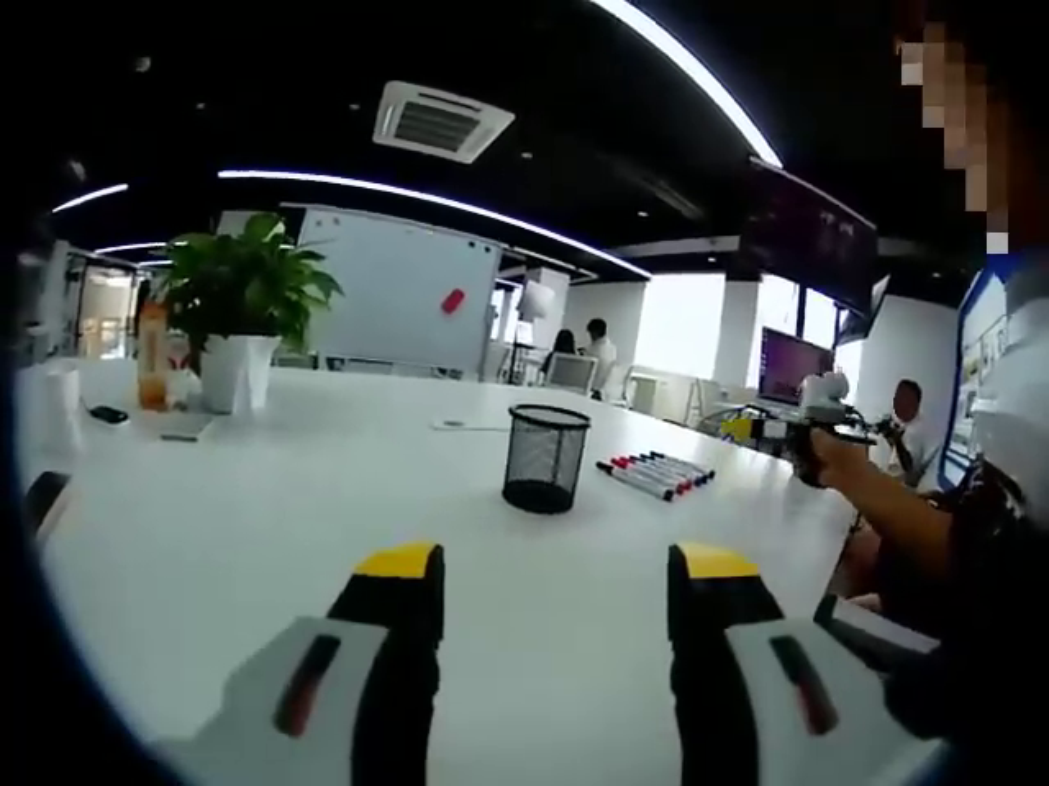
Prompt: For the pen holder located at x=543, y=459, is its width over 10 cm? Reply YES or NO.
Response: NO

Prompt: What's the camera's distance to the pen holder located at x=543, y=459? Use centimeters.
Response: Its depth is about 33.8 cm.

